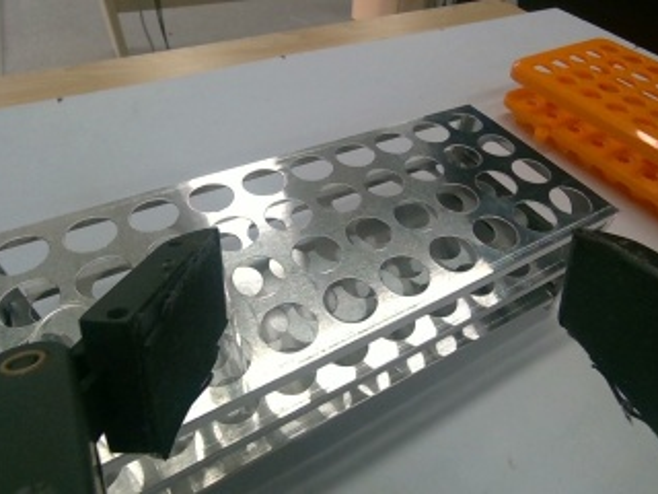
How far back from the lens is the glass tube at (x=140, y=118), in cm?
not in view
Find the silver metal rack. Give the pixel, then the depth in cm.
(x=323, y=217), 17.7 cm
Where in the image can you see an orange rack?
(x=652, y=114)
